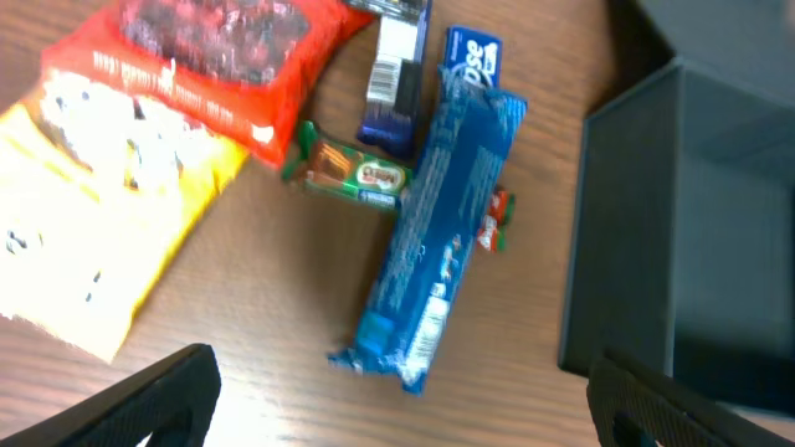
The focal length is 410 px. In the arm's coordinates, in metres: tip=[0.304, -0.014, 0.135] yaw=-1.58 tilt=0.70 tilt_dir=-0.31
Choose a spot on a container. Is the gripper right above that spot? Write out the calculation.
Container: pixel (672, 236)
Where the gripper would land: (336, 330)
Gap right in the image ~ 0.160 m
Gap up in the image ~ 0.050 m
Image right, in the arm's axes = (cos(yaw), sin(yaw)) = (cos(-1.58), sin(-1.58)) = (-0.009, -1.000)
Image up, in the arm's axes = (-sin(yaw), cos(yaw)) = (1.000, -0.009)
Move = gap right * image right + gap up * image up = 0.160 * (-0.009, -1.000) + 0.050 * (1.000, -0.009) = (0.049, -0.160) m
Target = tip + move = (0.304, -0.014) + (0.049, -0.160) = (0.353, -0.174) m
Length of the move = sqrt(0.049**2 + (-0.160)**2) = 0.167 m
Lined up (within 0.02 m)? 0.167 >= 0.02, so no
